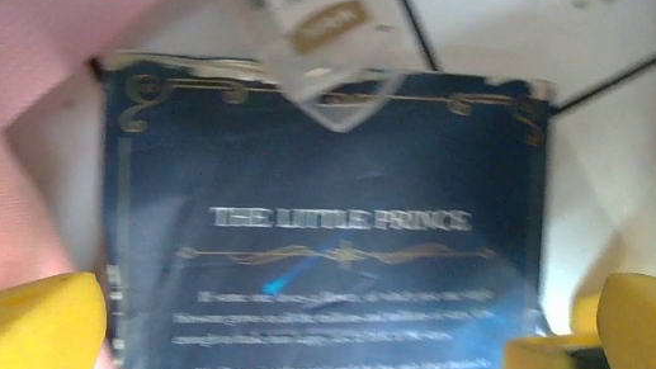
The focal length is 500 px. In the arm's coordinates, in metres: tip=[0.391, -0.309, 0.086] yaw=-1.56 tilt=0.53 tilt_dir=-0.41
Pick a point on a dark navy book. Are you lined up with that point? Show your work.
Dark navy book: pixel (306, 271)
Where the gripper would land: (300, 230)
Error right in the image ~ 0.002 m
Error up in the image ~ -0.013 m
Image right, in the arm's axes = (cos(yaw), sin(yaw)) = (cos(-1.56), sin(-1.56)) = (0.011, -1.000)
Image up, in the arm's axes = (-sin(yaw), cos(yaw)) = (1.000, 0.011)
Move = error right * image right + error up * image up = 0.002 * (0.011, -1.000) + (-0.013) * (1.000, 0.011) = (-0.013, -0.002) m
New position = tip + move = (0.391, -0.309) + (-0.013, -0.002) = (0.378, -0.311) m
Length of the move = sqrt((-0.013)**2 + (-0.002)**2) = 0.013 m
Lined up (within 0.02 m)? 0.013 < 0.02, so yes
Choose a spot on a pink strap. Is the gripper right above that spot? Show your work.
Pink strap: pixel (29, 41)
Where the gripper would land: (300, 230)
Error right in the image ~ -0.079 m
Error up in the image ~ 0.058 m
Image right, in the arm's axes = (cos(yaw), sin(yaw)) = (cos(-1.56), sin(-1.56)) = (0.011, -1.000)
Image up, in the arm's axes = (-sin(yaw), cos(yaw)) = (1.000, 0.011)
Move = error right * image right + error up * image up = -0.079 * (0.011, -1.000) + 0.058 * (1.000, 0.011) = (0.057, 0.080) m
New position = tip + move = (0.391, -0.309) + (0.057, 0.080) = (0.448, -0.229) m
Length of the move = sqrt(0.057**2 + 0.080**2) = 0.098 m
Lined up (within 0.02 m)? 0.098 >= 0.02, so no
